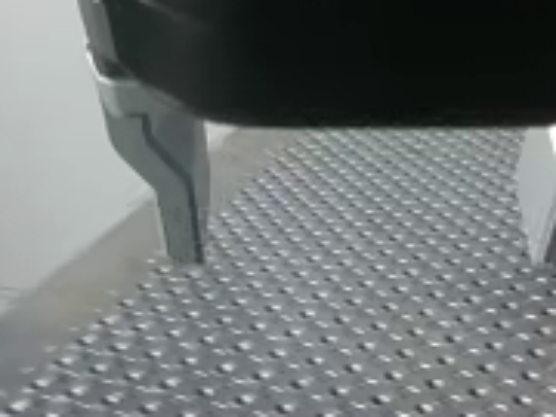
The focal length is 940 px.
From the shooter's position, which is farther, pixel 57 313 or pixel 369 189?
pixel 369 189

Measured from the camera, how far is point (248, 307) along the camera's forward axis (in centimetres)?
51.0

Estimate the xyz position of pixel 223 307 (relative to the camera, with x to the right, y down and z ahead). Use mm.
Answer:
(-29, 54, 512)

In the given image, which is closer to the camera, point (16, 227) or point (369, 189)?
point (369, 189)

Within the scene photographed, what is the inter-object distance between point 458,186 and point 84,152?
117.5 cm

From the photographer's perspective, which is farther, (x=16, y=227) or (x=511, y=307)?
(x=16, y=227)

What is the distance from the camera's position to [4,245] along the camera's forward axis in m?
1.900

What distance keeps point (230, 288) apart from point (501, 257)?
0.158 meters

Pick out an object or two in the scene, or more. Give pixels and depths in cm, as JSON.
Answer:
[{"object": "white cabinet", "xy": [1, 103], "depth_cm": 174.1}]

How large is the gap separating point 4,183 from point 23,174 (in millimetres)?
57

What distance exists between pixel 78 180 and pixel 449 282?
51.68 inches

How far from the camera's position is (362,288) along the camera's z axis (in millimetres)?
520

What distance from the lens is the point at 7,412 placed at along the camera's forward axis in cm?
44.0

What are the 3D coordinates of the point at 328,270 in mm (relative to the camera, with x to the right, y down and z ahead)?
(30, 36, 542)

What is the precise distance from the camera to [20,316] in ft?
1.691

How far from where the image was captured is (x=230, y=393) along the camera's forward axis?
0.438m

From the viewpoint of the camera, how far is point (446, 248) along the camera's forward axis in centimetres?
55.7

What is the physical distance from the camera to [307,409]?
1.392ft
